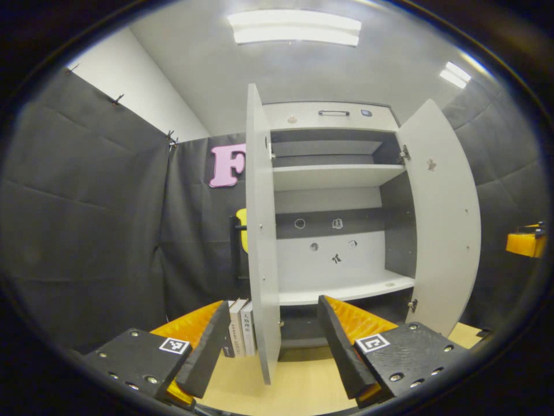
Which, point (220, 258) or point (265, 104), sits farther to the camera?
point (220, 258)

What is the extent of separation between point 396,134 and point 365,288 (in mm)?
135

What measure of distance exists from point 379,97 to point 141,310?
27.78 inches

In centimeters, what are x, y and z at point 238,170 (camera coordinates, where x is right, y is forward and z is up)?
(-5.2, 24.3, 5.9)

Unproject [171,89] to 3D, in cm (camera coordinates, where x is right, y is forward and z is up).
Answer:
(-26.6, 32.0, 34.6)

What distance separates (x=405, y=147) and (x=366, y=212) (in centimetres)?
8.2

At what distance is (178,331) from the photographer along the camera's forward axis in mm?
64

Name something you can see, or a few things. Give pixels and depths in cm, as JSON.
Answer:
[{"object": "grey shoe cabinet", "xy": [333, 173], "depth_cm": 12.8}, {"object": "black handle", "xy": [333, 113], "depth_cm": 12.3}]

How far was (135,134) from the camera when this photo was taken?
209 mm

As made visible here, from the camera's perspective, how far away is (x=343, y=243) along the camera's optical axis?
163mm

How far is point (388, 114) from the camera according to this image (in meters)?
0.116

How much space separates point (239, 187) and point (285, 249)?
0.117 m

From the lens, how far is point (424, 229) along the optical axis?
0.091 meters

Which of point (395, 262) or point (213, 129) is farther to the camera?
point (213, 129)

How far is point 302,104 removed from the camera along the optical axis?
129mm

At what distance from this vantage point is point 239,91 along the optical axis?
0.362 meters

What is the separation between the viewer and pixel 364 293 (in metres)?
0.100

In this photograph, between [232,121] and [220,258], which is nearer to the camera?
[220,258]
